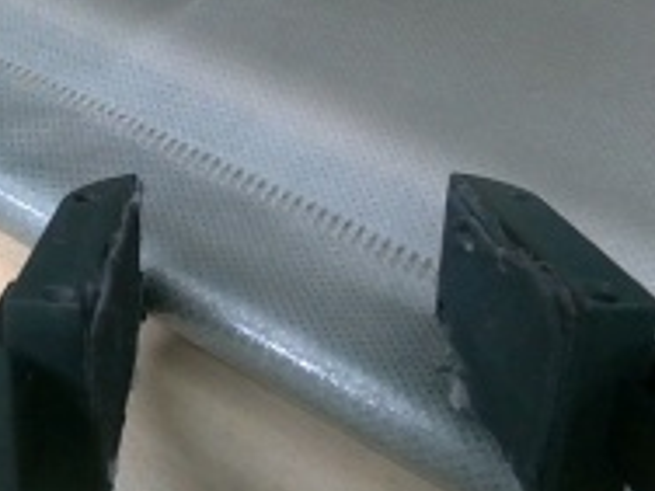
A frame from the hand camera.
Depth estimate for the spot at pixel 447,50, please. Answer in mm.
=> 133 mm
depth of the spot at pixel 172,377
Answer in mm.
=> 112 mm
What's the z-distance of the spot at pixel 391,412 from the camera, in mm?
=> 101 mm
the spot at pixel 74,322 further from lens than the spot at pixel 130,423
(Y/N)
=> N
